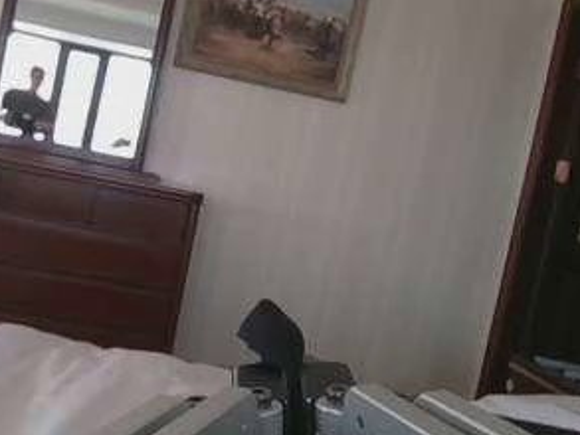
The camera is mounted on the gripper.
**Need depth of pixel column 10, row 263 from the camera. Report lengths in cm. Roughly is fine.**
around 286 cm

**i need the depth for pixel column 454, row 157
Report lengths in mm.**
around 3750 mm

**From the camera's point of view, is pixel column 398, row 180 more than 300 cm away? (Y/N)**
Y

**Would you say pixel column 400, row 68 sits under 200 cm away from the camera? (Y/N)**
N

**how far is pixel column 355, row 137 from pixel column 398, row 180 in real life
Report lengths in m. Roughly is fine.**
around 0.30 m

